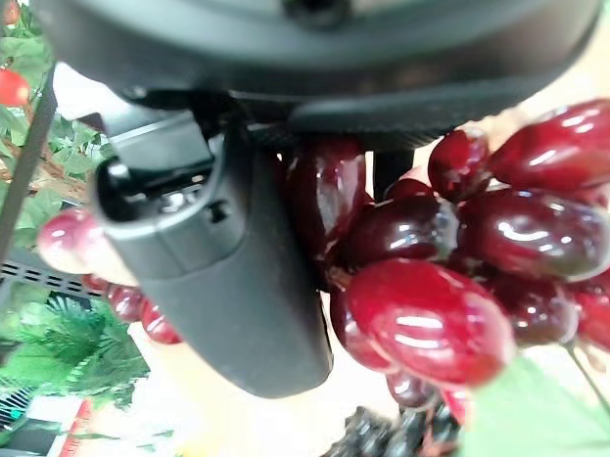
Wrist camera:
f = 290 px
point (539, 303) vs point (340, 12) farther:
Point (539, 303).
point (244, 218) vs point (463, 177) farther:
Point (463, 177).
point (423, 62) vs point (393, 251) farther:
Point (393, 251).
